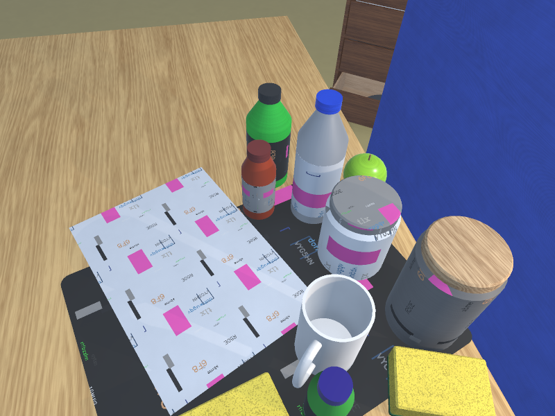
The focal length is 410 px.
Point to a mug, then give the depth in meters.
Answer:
[335,318], 0.490 meters

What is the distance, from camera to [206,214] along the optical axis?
23.44 inches

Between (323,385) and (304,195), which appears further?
(304,195)

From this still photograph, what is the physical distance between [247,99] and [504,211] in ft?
1.889

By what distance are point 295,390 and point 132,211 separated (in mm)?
332

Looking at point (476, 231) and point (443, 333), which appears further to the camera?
point (443, 333)

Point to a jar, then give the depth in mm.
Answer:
(447,282), 375 mm

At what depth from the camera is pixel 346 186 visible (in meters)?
0.486

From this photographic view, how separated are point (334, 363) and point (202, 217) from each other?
279 millimetres

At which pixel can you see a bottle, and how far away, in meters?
(271,127), 0.547 meters

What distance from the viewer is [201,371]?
454 mm

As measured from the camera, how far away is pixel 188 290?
1.693 ft

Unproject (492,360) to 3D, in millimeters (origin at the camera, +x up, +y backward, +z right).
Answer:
(-362, -976, 510)

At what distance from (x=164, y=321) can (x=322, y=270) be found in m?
0.208

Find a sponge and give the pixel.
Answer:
(437, 384)

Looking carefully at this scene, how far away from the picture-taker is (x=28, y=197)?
604mm

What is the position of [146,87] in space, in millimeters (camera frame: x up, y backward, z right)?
(231, -790, -251)

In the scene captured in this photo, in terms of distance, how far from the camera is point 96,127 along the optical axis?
71.1 centimetres

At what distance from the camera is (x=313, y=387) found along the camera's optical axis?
37.7 cm

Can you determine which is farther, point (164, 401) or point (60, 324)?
point (60, 324)

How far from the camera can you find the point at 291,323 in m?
0.494
